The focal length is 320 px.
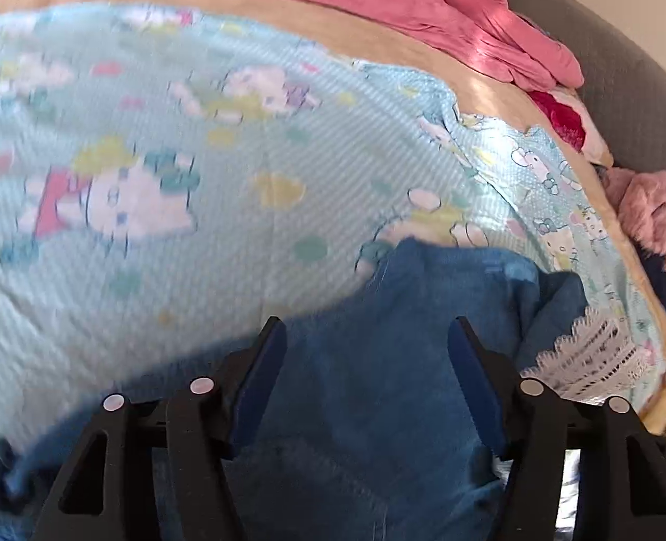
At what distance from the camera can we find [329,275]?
186mm

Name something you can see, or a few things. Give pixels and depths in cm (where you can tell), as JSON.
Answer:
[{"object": "white lace hem", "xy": [595, 357]}, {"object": "light blue cartoon-print sheet", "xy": [210, 165], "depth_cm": 18.8}]

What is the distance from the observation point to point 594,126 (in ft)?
2.588

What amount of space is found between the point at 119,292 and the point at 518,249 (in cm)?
32.9

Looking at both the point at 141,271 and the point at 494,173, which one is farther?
the point at 494,173

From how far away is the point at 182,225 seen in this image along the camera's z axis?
0.163 m

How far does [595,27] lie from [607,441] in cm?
183.8

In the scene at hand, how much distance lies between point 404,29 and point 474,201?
1.751 feet

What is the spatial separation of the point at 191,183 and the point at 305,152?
0.090 metres

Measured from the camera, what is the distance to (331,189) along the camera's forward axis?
219mm

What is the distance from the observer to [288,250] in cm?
18.3

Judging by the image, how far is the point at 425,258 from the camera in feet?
0.639

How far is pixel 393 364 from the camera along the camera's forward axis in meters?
0.157

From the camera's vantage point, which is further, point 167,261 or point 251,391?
point 167,261

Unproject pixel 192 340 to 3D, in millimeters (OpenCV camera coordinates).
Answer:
(-66, 33, 138)

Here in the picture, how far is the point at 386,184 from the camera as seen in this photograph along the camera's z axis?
0.242m

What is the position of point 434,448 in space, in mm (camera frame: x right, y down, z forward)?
(50, 95, 144)

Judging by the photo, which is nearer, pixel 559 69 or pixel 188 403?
pixel 188 403
